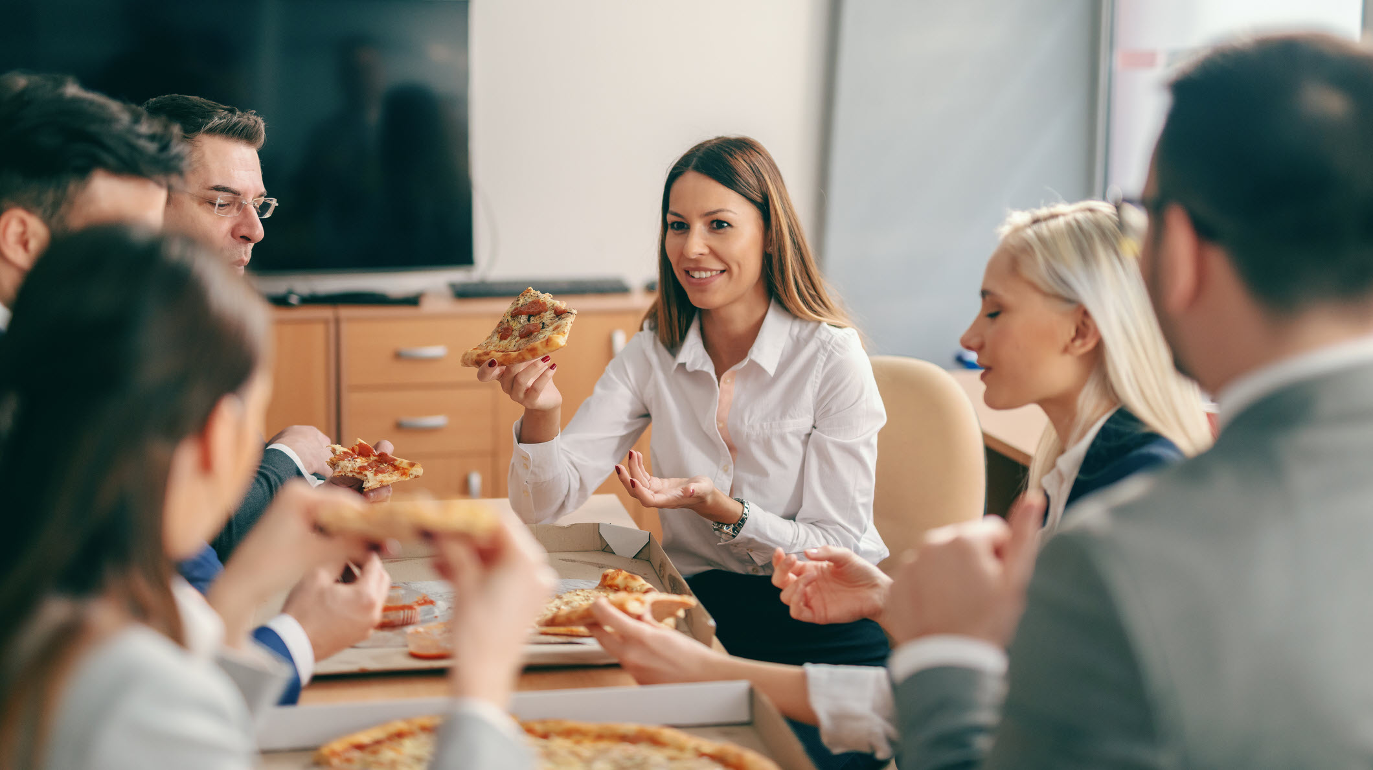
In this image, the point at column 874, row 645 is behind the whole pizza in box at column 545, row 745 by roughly 0.62 m.
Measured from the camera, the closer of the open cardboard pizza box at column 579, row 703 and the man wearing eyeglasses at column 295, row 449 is the open cardboard pizza box.
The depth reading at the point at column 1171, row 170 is 1.03 m.
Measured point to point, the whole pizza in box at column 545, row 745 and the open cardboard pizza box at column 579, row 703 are 0.05 m apart.
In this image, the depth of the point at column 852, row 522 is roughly 1.96 m.
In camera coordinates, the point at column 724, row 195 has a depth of 2.04 m.
